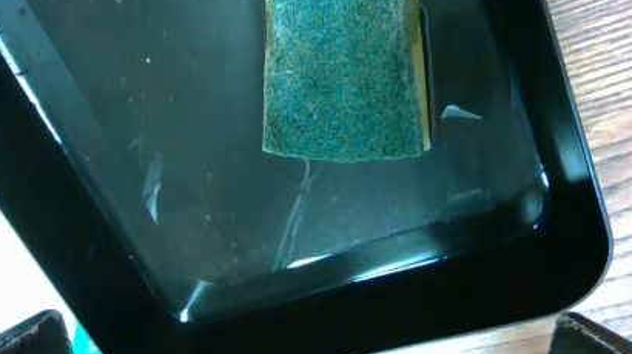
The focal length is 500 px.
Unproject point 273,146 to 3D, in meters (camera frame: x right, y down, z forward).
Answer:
(-0.014, -0.010, 0.161)

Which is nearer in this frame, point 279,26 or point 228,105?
point 279,26

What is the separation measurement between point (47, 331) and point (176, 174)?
116 mm

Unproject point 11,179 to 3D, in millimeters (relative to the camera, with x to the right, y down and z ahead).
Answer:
(-110, 1, 178)

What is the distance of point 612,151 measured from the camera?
17.7 cm

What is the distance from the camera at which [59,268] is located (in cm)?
18.6

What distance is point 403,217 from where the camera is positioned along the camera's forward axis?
0.195m

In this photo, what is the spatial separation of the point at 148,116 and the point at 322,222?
0.080 meters

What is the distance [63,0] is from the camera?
0.177 m

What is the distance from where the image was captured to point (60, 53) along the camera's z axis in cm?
18.5

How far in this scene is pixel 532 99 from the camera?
16.4 centimetres

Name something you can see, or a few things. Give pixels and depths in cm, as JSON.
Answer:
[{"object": "sponge", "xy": [342, 34], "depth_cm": 14.3}]

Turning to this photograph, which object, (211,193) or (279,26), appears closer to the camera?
(279,26)

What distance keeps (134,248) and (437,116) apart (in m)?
0.138

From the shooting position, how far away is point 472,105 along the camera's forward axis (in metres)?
0.173

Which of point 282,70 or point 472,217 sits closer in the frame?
point 282,70

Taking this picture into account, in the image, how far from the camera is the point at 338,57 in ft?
0.477

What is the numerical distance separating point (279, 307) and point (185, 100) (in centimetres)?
9.6
